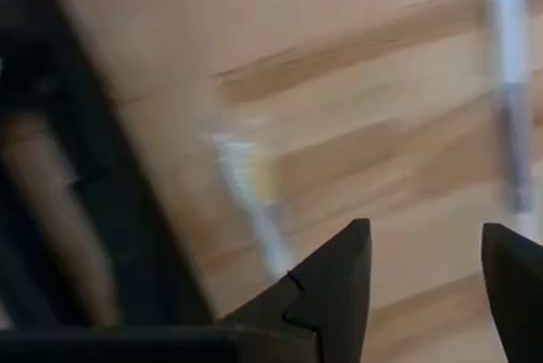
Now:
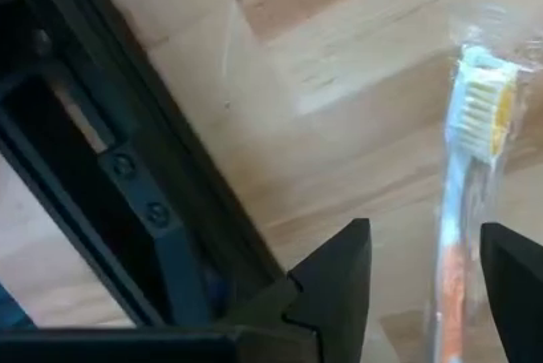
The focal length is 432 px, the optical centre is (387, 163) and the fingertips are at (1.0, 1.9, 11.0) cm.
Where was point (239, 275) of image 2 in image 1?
[182, 299]
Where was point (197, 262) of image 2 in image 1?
[153, 283]
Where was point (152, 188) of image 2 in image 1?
[120, 216]
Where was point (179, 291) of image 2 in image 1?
[132, 310]
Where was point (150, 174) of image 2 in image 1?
[121, 204]
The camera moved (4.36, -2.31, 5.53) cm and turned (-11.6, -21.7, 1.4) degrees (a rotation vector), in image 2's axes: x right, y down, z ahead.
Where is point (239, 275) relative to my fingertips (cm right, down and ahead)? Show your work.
Match in image 1: (182, 299)
Lens distortion: small
With the camera's turn undone = (182, 299) rotated by (11.6, 21.7, -1.4) degrees = (366, 201)
Disparity in x = 366 - 239 = 127 px
Pixels from centre = 366 - 387 = -21 px
Depth = (focal length * move right - pixels from centre * move ahead) / disparity = (432 * 4.36 - (-21) * 5.53) / 127 = (1883.52 - (-116.13)) / 127 = 1999.65 / 127 = 15.7 cm
Right of the camera = (x - centre x) * depth / focal length = (239 - 387) * 15.7 / 432 = -5.4 cm
Down from the camera = (y - centre y) * depth / focal length = (275 - 163) * 15.7 / 432 = 4.1 cm
From the fingertips = (right, down, depth) - fingertips = (-5.4, 4.1, 15.7) - (1.0, 1.9, 11.0) = (-6.4, 2.2, 4.7) cm
If I closed now, would that point be between the fingertips? no
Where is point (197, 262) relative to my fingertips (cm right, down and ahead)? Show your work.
Match in image 1: (153, 283)
Lens distortion: small
With the camera's turn undone = (153, 283) rotated by (11.6, 21.7, -1.4) degrees = (342, 187)
Disparity in x = 342 - 197 = 145 px
Pixels from centre = 342 - 387 = -45 px
Depth = (focal length * move right - pixels from centre * move ahead) / disparity = (432 * 4.36 - (-45) * 5.53) / 145 = (1883.52 - (-248.85)) / 145 = 2132.37 / 145 = 14.7 cm
Right of the camera = (x - centre x) * depth / focal length = (197 - 387) * 14.7 / 432 = -6.5 cm
Down from the camera = (y - centre y) * depth / focal length = (262 - 163) * 14.7 / 432 = 3.4 cm
From the fingertips = (right, down, depth) - fingertips = (-6.5, 3.4, 14.7) - (1.0, 1.9, 11.0) = (-7.5, 1.5, 3.7) cm
If I closed now, would that point be between the fingertips? no
